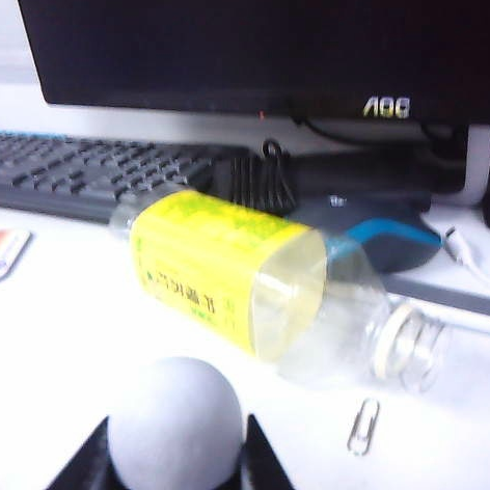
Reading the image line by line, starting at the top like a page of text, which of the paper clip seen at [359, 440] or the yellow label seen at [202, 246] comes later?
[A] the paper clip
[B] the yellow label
A
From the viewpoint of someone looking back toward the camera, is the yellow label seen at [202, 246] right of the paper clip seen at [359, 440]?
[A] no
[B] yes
B
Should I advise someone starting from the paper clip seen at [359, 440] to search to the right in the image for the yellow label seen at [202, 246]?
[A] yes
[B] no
B
